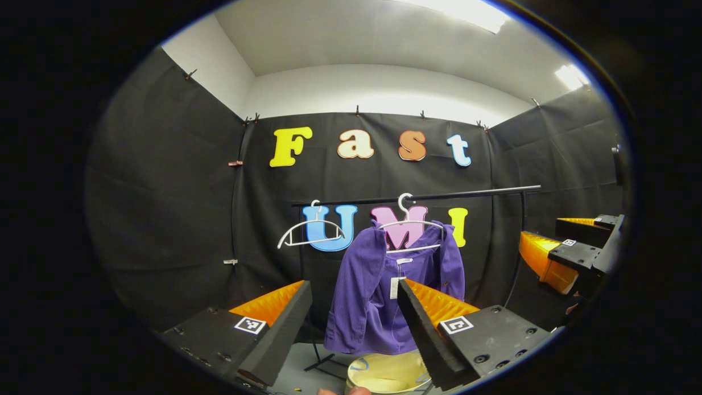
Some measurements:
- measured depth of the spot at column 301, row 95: 152.7 cm
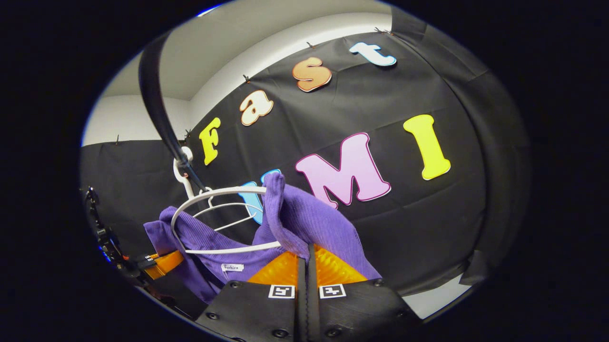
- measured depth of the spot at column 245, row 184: 78.6 cm
